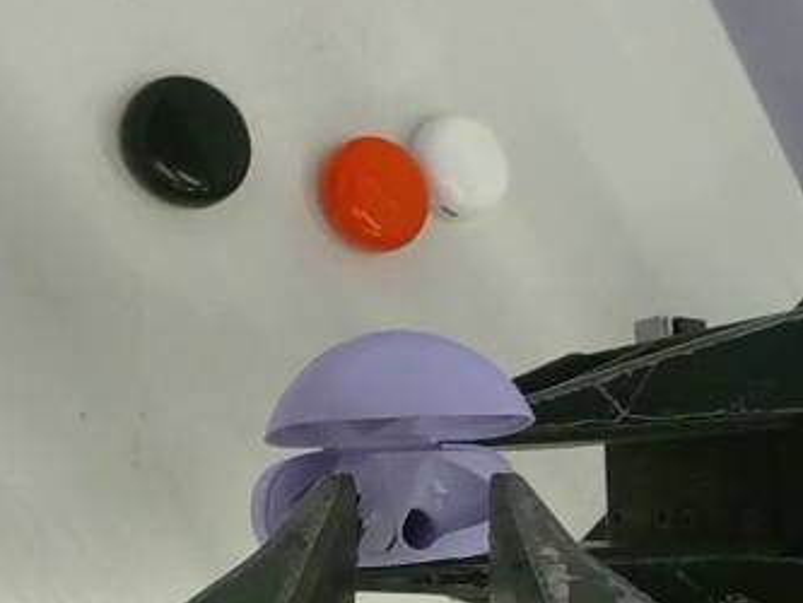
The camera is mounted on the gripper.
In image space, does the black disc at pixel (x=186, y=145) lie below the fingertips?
no
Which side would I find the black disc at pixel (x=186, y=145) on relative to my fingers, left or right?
left
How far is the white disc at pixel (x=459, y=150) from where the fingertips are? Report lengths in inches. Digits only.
11.4
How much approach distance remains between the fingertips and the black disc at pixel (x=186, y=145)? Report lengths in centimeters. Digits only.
20.1
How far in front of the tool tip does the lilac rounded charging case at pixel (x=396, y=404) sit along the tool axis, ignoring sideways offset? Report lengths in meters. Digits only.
0.014
